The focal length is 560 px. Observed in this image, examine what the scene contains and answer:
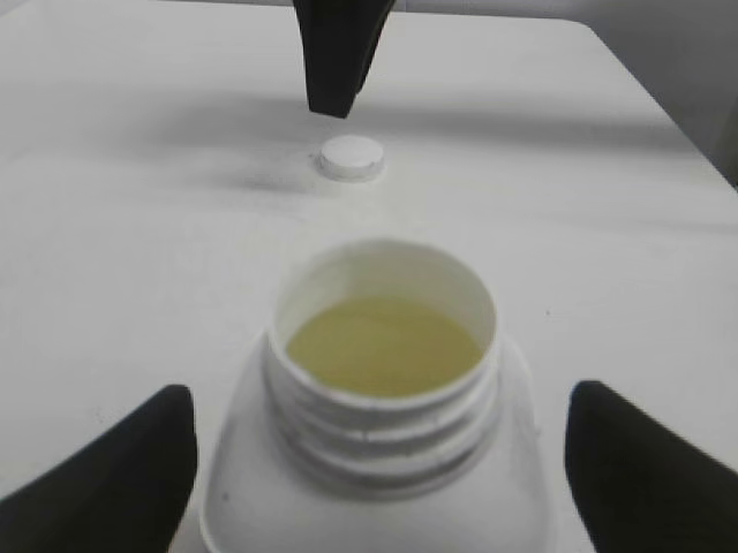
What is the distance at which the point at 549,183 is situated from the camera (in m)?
0.311

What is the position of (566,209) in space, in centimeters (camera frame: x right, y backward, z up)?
(10.0, -29.2, 2.6)

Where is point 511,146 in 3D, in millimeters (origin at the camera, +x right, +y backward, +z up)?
(83, -340, 68)

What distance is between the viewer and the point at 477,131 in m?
0.351

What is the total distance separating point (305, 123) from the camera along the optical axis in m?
0.346

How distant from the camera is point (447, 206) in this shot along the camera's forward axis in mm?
285

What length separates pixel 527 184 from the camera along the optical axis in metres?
0.308

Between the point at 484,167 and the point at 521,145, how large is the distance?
0.040m

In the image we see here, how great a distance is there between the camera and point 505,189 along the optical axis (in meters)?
0.302

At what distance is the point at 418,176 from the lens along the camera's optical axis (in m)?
0.306

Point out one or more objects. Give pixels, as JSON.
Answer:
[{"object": "cap", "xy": [351, 157]}]

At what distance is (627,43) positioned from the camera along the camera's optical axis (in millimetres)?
549

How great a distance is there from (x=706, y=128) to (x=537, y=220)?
1.378 ft
